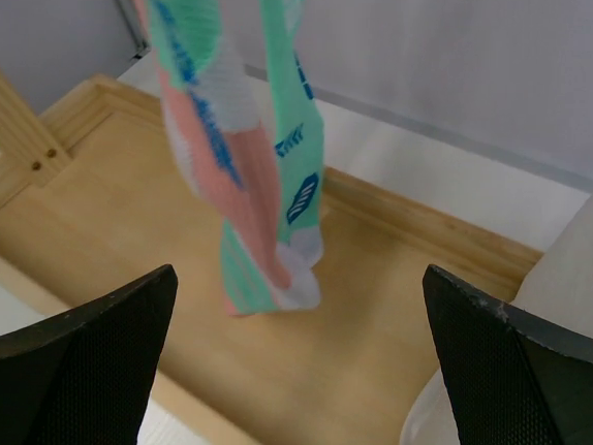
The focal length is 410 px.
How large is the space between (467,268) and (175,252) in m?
0.270

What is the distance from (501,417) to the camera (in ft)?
0.296

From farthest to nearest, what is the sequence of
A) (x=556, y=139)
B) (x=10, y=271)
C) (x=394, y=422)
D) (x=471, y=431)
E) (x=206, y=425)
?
(x=556, y=139) → (x=10, y=271) → (x=394, y=422) → (x=206, y=425) → (x=471, y=431)

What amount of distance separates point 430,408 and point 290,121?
222 mm

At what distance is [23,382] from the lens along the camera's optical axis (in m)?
0.070

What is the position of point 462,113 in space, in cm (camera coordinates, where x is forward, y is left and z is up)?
(43.5, -18.2, 12.0)

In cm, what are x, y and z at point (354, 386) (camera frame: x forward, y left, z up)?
(31.0, -4.5, -12.7)

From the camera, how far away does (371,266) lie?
365 mm

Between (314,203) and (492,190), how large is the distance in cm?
20.0

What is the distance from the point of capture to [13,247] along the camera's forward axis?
0.413m

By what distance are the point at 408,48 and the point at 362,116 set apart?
0.095 m

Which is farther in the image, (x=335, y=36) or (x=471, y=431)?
(x=335, y=36)

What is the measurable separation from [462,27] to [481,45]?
2.5 cm

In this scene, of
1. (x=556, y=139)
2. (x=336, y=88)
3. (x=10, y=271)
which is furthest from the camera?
(x=336, y=88)

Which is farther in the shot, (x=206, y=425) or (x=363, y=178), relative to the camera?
(x=363, y=178)

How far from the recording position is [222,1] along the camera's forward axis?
0.506 m

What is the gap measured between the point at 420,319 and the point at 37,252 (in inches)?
14.63

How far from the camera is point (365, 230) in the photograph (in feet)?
1.263

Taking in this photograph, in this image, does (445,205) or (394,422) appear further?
(445,205)

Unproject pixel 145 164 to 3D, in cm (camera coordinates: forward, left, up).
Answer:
(46.0, 17.0, 6.5)

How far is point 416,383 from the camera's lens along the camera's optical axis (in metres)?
0.307

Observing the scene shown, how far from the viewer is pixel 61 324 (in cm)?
9.0

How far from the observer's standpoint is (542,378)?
7.5cm
